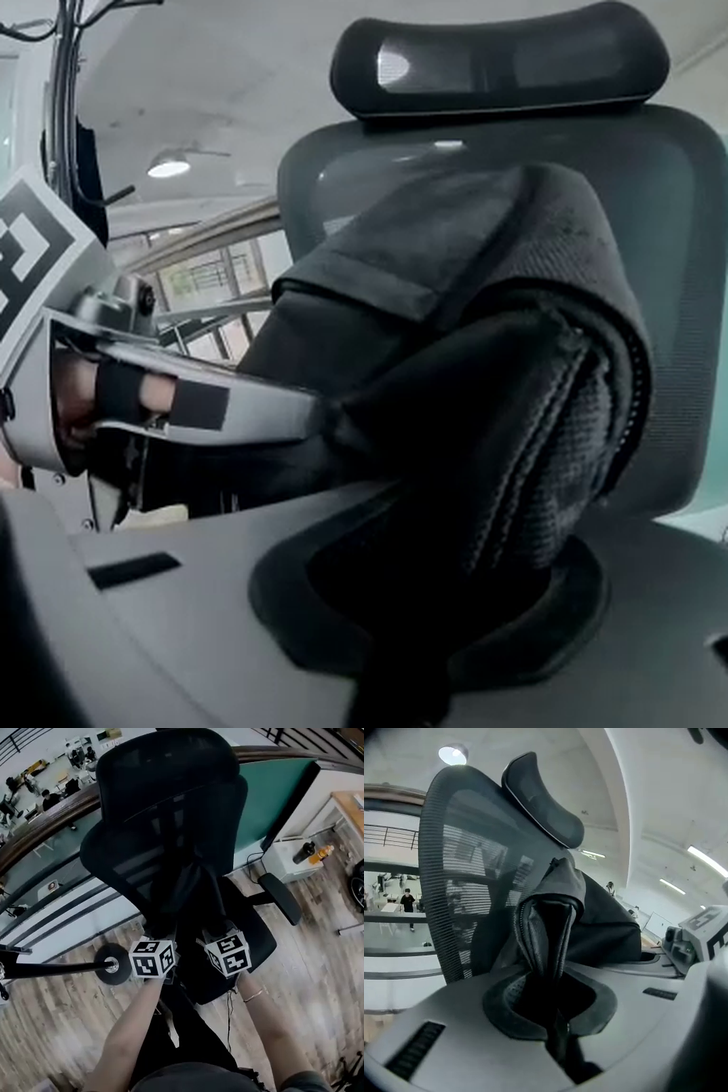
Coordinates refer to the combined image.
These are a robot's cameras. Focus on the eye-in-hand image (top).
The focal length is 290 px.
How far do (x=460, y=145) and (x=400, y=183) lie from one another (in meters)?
0.075

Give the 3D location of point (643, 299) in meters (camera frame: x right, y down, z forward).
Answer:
(0.266, -0.058, 0.189)

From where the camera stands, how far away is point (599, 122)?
0.167 metres

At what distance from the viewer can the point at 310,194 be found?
29.3 cm

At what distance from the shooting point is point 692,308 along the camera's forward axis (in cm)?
16.7

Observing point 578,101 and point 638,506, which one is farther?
point 638,506

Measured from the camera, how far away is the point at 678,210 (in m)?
0.151

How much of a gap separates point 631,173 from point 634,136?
0.047 meters

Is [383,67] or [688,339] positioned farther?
[383,67]

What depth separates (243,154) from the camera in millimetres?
3792

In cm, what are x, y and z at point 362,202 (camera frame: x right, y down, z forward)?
(-0.8, -16.8, 27.7)

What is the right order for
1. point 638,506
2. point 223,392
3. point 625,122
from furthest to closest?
point 638,506 > point 625,122 > point 223,392

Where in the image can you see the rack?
(65, 61)

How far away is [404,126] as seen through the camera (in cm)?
24.7

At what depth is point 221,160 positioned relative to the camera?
3651 mm

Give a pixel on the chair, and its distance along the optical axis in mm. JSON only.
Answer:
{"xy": [674, 230], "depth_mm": 159}

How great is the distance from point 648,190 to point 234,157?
5126 mm

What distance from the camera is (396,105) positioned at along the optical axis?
0.232 m

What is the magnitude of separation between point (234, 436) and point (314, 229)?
255mm
